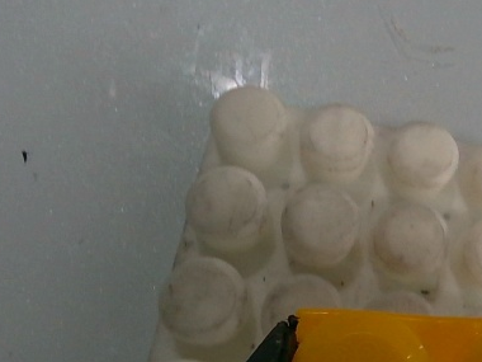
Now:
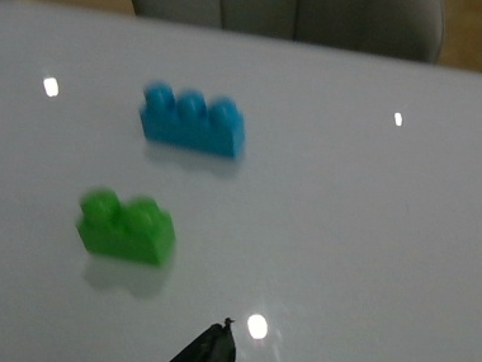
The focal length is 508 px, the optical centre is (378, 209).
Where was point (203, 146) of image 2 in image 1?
out of view
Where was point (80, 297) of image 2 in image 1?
out of view
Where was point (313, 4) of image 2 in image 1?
out of view
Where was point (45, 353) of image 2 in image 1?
out of view
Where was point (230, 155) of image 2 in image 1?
out of view
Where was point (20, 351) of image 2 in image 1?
out of view
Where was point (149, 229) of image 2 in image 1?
out of view
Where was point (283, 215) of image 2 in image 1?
out of view
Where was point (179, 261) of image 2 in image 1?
out of view
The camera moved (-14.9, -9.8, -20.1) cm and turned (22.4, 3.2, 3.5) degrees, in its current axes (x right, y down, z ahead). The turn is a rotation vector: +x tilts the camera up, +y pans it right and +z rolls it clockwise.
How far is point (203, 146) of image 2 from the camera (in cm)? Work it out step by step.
In image 1: out of view, so can't triangulate
Estimated depth ~ 51.1 cm
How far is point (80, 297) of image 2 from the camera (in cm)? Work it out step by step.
In image 1: out of view, so can't triangulate
Estimated depth ~ 39.3 cm
